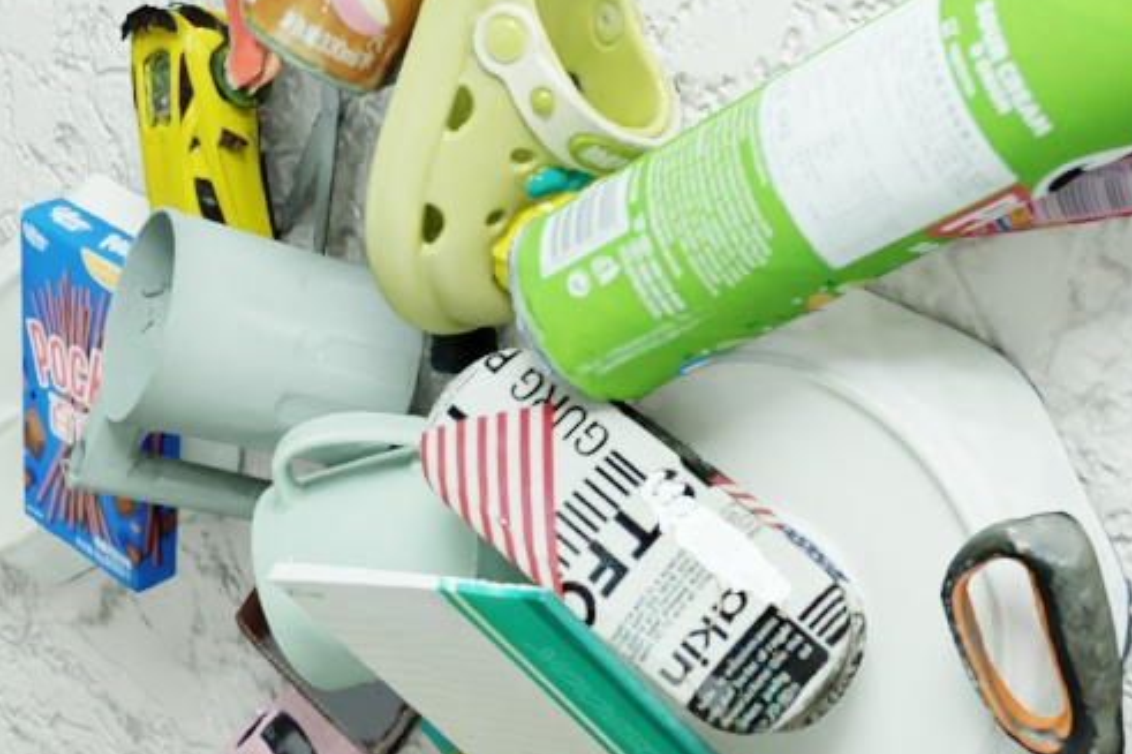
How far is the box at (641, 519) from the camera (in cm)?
69.9
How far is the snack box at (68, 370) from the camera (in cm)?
92.4
